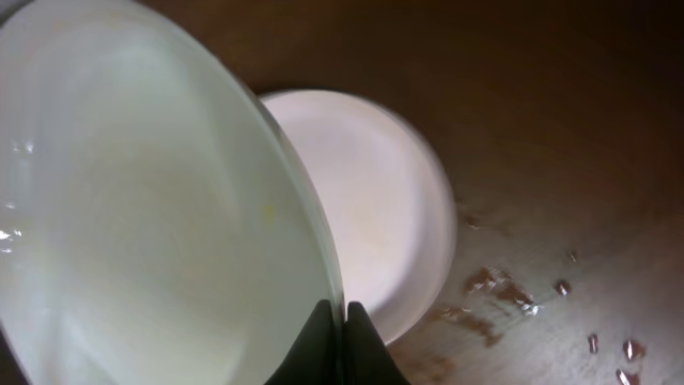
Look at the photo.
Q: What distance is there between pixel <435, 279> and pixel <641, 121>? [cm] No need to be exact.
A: 21 cm.
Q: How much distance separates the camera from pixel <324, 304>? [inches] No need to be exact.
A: 3 in.
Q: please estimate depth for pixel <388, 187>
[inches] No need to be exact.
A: 10 in.
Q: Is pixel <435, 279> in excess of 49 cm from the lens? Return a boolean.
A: False
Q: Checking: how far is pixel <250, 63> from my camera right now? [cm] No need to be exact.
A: 27 cm.
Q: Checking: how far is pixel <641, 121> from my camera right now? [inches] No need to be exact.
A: 11 in.
